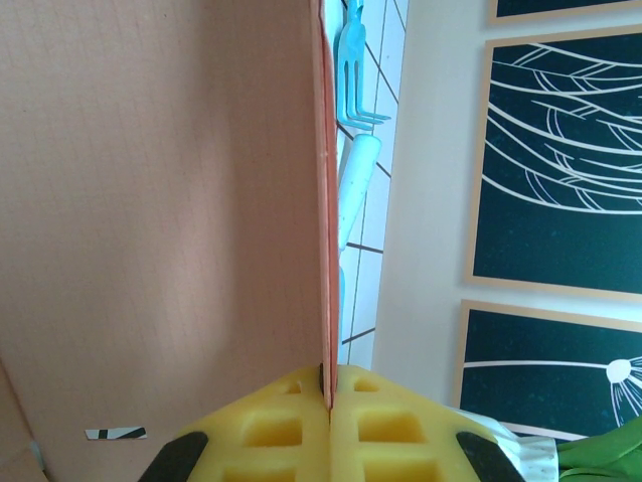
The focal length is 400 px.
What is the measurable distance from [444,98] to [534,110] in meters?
0.12

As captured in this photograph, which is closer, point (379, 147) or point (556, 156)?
point (379, 147)

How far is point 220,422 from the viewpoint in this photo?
2.61 inches

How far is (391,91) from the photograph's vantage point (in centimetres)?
49.7

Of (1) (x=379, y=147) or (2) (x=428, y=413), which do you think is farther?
(1) (x=379, y=147)

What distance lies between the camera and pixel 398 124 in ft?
1.78

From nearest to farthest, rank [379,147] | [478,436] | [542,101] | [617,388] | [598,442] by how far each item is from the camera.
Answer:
[478,436] < [598,442] < [379,147] < [617,388] < [542,101]

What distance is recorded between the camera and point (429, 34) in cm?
56.0

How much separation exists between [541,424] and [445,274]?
0.690 feet

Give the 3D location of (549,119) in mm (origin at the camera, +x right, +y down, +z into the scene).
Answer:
(287, -153, 496)

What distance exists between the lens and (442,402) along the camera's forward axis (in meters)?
0.51

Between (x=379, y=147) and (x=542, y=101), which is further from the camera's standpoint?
(x=542, y=101)

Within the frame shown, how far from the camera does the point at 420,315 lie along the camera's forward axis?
1.749 feet

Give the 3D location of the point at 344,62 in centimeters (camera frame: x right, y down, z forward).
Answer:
(2.0, -14.9, 33.3)

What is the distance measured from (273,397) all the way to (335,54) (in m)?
0.31

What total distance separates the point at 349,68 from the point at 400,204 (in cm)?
23.9

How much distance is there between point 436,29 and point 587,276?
38.3 centimetres

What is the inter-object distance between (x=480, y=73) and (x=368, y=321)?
0.36 metres

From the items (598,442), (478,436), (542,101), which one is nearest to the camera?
(478,436)

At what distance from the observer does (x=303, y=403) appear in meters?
0.07

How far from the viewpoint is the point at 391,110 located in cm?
50.3

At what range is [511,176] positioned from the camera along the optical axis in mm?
507

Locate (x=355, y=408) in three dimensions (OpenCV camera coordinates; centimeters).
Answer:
(0.6, 3.0, 7.0)
